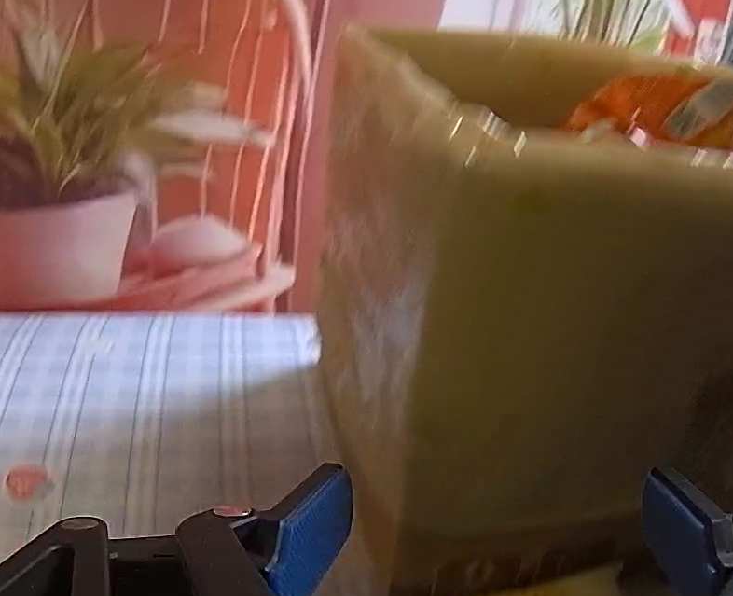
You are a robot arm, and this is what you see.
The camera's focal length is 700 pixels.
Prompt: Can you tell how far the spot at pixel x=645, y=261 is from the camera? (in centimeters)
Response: 18.9 centimeters

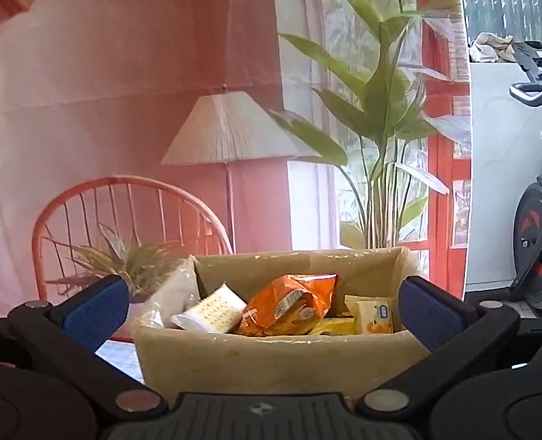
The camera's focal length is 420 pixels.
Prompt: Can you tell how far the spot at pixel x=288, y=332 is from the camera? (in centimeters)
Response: 46.0 centimeters

